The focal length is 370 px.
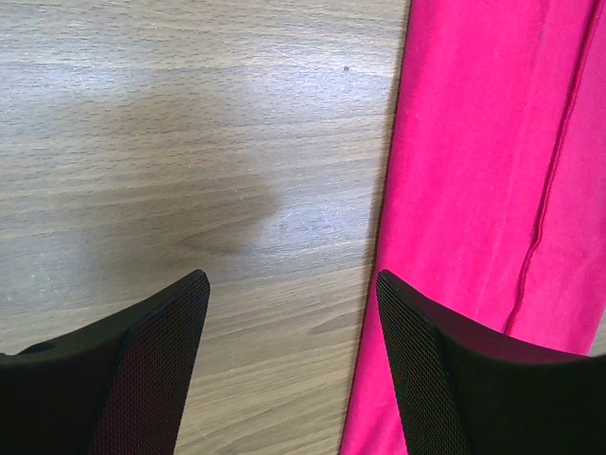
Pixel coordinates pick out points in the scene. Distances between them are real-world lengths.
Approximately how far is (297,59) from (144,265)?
0.407 feet

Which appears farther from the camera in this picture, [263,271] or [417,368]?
[263,271]

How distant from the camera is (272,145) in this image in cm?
18.5

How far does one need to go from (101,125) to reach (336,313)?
161 millimetres

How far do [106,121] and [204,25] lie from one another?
0.059 metres

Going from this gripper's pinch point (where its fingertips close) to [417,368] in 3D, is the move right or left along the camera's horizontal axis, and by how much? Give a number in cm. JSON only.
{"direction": "right", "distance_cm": 3.5}

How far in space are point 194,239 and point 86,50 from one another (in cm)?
9.0

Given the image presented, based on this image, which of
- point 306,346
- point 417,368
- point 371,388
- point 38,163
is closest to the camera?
point 417,368

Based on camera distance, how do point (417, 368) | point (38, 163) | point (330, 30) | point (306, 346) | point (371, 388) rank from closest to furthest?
1. point (417, 368)
2. point (38, 163)
3. point (330, 30)
4. point (306, 346)
5. point (371, 388)

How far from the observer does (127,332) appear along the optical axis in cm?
8.5

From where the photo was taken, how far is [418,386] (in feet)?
0.320

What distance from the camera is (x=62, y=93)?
14.6 centimetres

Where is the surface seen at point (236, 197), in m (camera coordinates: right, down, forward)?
(-0.035, -0.018, 0.186)

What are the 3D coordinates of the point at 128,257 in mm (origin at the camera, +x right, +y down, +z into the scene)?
(-83, 11, 173)

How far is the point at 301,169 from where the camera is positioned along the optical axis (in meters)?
0.195

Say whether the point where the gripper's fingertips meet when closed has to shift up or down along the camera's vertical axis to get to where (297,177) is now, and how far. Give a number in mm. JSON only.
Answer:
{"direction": "up", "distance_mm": 45}

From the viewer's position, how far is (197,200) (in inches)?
7.02

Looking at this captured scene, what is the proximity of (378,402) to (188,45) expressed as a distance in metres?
0.248

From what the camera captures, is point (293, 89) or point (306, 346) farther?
point (306, 346)

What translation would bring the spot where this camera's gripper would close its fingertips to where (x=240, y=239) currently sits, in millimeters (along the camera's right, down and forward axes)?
(-28, -13, 43)

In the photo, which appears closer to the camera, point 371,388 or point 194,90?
point 194,90

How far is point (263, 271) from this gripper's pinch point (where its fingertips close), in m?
0.056

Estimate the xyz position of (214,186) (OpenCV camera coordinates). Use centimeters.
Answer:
(-4.4, -2.3, 18.0)

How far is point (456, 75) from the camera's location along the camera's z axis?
214mm

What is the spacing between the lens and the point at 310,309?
22.2cm

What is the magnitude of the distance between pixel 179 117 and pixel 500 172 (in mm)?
208

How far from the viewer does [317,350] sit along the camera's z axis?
0.233 m
